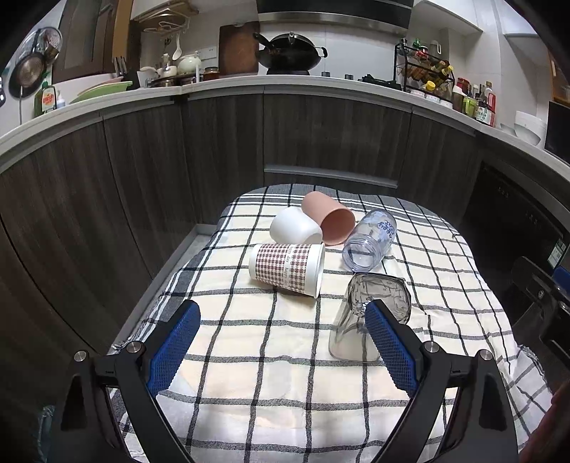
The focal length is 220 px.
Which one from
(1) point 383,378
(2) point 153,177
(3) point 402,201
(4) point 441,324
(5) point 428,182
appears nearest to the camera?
(1) point 383,378

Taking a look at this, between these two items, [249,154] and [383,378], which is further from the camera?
[249,154]

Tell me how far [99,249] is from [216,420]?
621mm

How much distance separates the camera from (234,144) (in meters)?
0.86

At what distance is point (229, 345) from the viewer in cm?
22.9

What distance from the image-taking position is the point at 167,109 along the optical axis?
0.69m

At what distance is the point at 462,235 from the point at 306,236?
3.248 ft

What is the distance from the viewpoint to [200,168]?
952 millimetres

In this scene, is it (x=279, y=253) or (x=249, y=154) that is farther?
(x=249, y=154)

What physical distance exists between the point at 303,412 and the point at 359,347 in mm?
87

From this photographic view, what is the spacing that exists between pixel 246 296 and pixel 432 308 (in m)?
0.28

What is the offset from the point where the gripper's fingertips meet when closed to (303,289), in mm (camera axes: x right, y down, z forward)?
(27, 25, 137)

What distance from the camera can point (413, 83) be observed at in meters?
0.90

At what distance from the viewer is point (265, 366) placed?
210 mm

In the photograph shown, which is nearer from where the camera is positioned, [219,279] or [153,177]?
[219,279]

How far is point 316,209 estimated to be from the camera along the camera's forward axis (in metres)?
0.38

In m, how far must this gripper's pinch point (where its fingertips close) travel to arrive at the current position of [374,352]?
0.14

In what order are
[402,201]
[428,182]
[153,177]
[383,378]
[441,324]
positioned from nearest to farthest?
[383,378] → [441,324] → [402,201] → [153,177] → [428,182]

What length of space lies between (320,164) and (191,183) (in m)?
0.63

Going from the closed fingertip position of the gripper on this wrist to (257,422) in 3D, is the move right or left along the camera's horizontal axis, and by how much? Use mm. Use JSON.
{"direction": "left", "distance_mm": 24}

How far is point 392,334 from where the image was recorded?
0.258 feet

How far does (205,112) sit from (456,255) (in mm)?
1011

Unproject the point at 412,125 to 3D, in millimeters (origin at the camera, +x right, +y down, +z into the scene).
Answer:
(527, -469, 675)

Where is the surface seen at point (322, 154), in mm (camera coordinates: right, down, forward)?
(168, -356, 834)

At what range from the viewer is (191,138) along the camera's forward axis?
0.86m

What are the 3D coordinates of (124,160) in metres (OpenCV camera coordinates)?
(-0.518, -0.268, 0.550)

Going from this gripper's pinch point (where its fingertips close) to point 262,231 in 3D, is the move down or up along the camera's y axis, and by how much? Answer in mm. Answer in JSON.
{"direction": "up", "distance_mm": 55}
